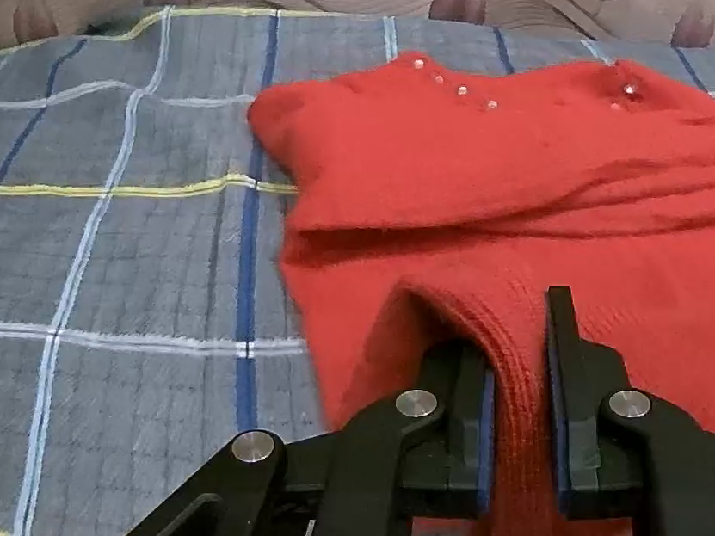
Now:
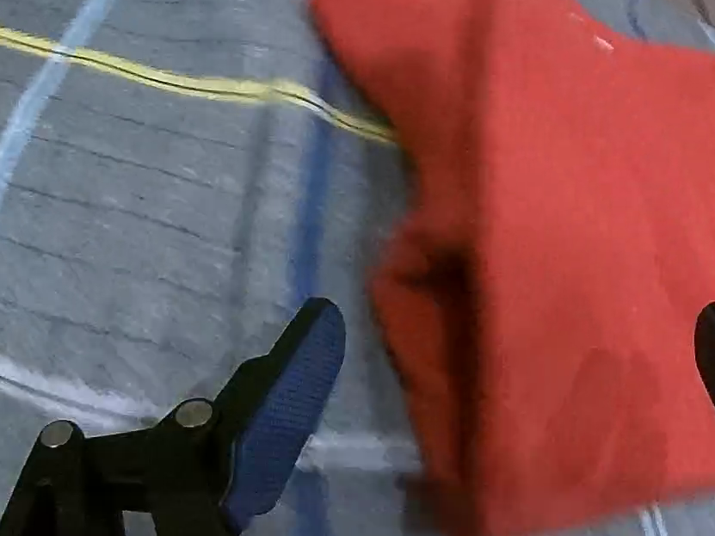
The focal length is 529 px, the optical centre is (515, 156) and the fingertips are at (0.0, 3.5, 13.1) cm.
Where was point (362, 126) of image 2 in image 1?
[280, 187]
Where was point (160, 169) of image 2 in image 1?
[171, 233]
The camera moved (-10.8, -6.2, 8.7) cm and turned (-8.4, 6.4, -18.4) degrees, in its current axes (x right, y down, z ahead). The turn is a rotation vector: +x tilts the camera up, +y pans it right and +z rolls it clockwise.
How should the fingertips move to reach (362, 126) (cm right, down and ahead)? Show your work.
Match in image 1: (280, 187)
Lens distortion: too large to triangulate
Depth by eye ~ 18.5 cm
Right of the camera ~ -5.5 cm
Down from the camera ~ -1.1 cm
Offset = (right, down, depth) - fingertips = (-5.5, -1.1, 18.5) - (0.0, 3.5, 13.1) = (-5.5, -4.6, 5.4) cm
Between the fingers? no
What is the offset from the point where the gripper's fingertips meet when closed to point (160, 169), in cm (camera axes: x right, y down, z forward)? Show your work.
Match in image 1: (171, 233)
Lens distortion: too large to triangulate
Depth by eye ~ 13.5 cm
Right of the camera ~ -10.8 cm
Down from the camera ~ 0.4 cm
Offset = (right, down, depth) - fingertips = (-10.8, 0.4, 13.5) - (0.0, 3.5, 13.1) = (-10.8, -3.1, 0.4) cm
Between the fingers? no
